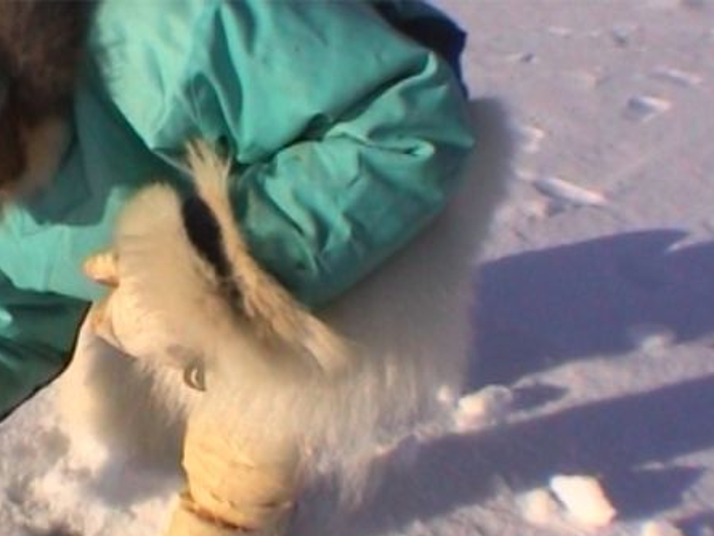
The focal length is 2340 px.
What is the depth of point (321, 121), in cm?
230.3
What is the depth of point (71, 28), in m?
2.299
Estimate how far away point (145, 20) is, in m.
2.302
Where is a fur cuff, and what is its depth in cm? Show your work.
Pixel: (227, 308)
Endpoints: (146, 190), (310, 434)
Size in pixels = √((310 - 146)² + (434 - 190)²) = 294 px
True size ≈ 29.0 cm
Depth = focal length · true size / size in pixels = 2340 · 29.0 / 294 = 230.8 cm
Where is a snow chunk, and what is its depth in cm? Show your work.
Pixel: (583, 499)
Endpoints: (554, 475), (612, 520)
Size in pixels = √((612 - 554)² + (520 - 475)²) = 73 px
True size ≈ 8.0 cm
Depth = focal length · true size / size in pixels = 2340 · 8.0 / 73 = 256.4 cm
